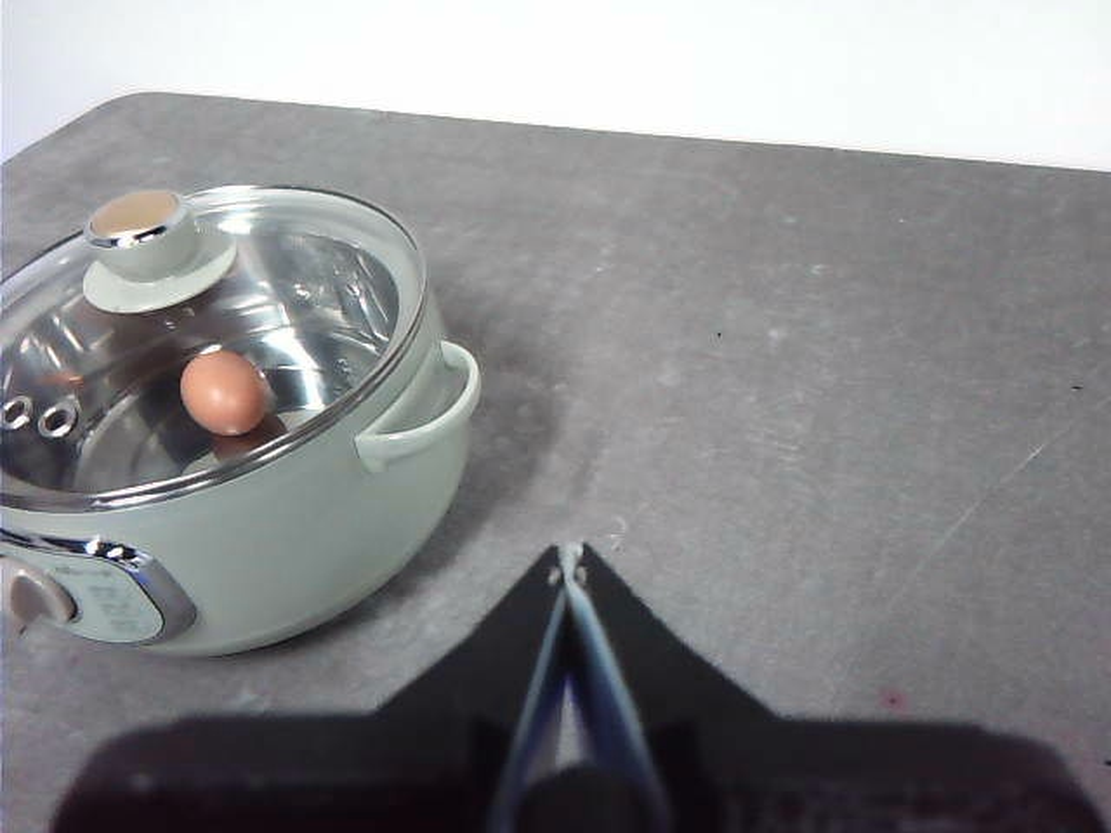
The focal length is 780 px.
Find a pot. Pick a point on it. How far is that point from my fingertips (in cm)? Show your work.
Where the fingertips would meet: at (568, 565), depth ≈ 13.4 cm
Pot: at (262, 523), depth ≈ 32.9 cm
Forward = object depth - fingertip depth = 32.9 - 13.4 = 19.5 cm
Right of the fingertips ≈ -12.8 cm
Down from the fingertips ≈ 2.0 cm
Straight-line distance = sqrt(forward^2 + right^2 + down^2) = sqrt(19.5^2 + (-12.8)^2 + 2.0^2) = 23.4 cm
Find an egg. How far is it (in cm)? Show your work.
Location: (223, 393)
Edge pixels: (193, 361), (258, 426)
Size in the image = sqrt((258 - 193)^2 + (426 - 361)^2) = 92 px
Actual size ≈ 4.7 cm
Distance = focal length * actual size / size in the image = 780 * 4.7 / 92 = 39.8 cm
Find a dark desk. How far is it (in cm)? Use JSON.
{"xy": [834, 347], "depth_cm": 53.2}
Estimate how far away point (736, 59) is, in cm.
69.8
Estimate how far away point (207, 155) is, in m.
0.811
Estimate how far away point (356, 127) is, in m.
0.833
